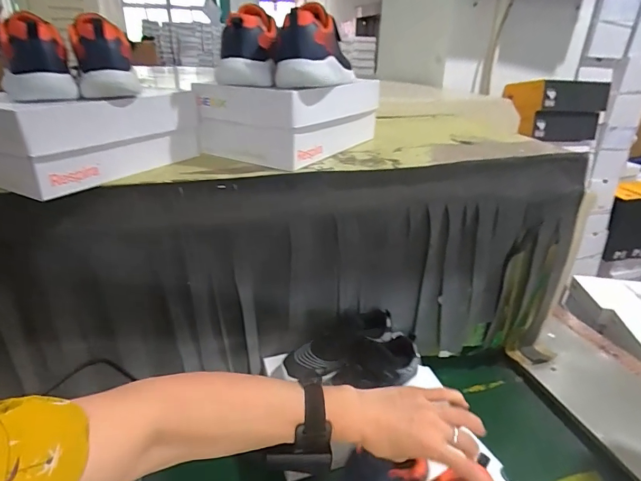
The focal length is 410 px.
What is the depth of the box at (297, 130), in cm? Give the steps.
Edges: (199, 129), (375, 123)
True span ≈ 30.4 cm
Apparent span = sqrt((375 - 199)^2 + (129 - 123)^2) = 176 px
Depth = focal length * true span / apparent span = 410 * 30.4 / 176 = 70.8 cm
